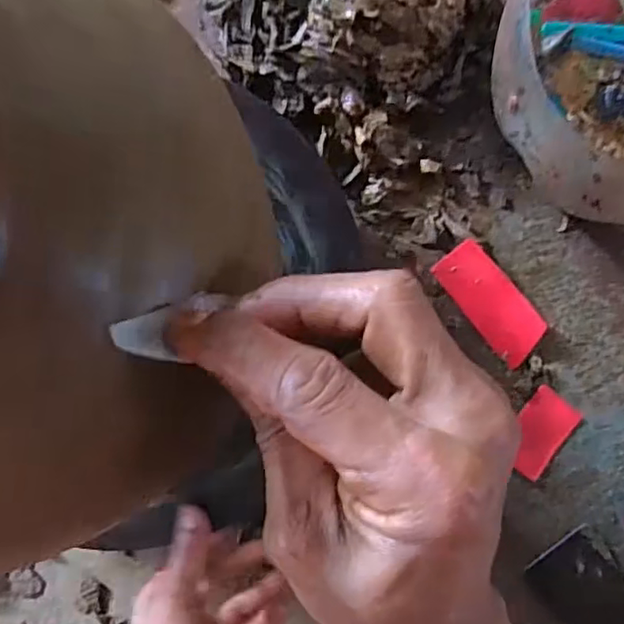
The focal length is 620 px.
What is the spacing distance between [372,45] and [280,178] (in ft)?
0.464

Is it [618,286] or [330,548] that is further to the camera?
[618,286]

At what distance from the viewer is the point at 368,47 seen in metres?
0.503

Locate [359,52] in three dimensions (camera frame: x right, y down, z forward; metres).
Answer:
(0.039, -0.201, 0.503)

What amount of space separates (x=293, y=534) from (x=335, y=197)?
320mm

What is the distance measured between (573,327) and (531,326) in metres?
0.044

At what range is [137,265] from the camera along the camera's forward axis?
0.196m

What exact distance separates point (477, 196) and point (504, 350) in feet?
0.442

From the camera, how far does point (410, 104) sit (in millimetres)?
517

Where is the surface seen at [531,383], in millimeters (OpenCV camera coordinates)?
(189, 63, 513)

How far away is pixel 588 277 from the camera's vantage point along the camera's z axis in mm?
524

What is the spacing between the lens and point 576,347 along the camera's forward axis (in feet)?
1.704

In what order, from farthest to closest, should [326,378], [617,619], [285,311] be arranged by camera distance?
[617,619] > [285,311] > [326,378]

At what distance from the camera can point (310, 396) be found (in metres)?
0.161

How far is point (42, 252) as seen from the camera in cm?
17.6

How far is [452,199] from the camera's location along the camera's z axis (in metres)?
0.534

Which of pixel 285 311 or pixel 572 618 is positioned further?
pixel 572 618

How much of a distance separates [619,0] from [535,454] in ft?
1.278

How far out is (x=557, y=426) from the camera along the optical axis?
506 mm

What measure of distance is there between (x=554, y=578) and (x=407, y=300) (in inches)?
17.13

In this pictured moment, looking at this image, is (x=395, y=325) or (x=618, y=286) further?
(x=618, y=286)

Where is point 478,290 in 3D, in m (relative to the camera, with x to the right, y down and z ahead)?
(0.142, -0.017, 0.520)

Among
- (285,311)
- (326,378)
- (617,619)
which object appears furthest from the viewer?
(617,619)
